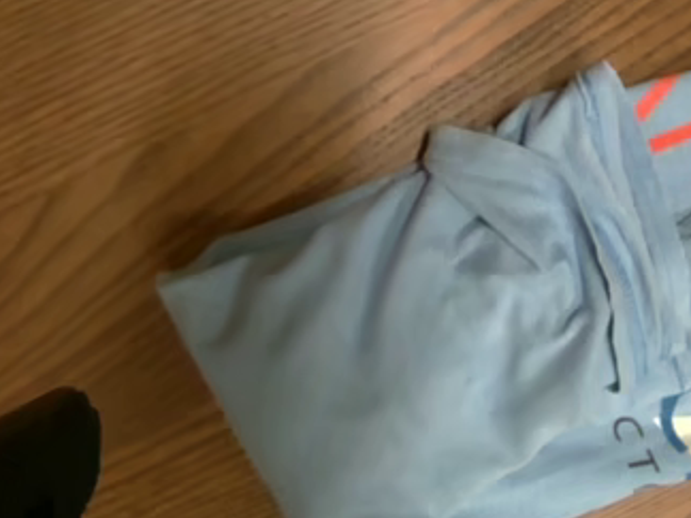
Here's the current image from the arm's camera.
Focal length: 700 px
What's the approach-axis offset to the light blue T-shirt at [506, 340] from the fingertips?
roughly 18.4 cm
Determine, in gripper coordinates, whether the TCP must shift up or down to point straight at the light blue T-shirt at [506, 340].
down
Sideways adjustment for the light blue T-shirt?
right by 3.5 cm
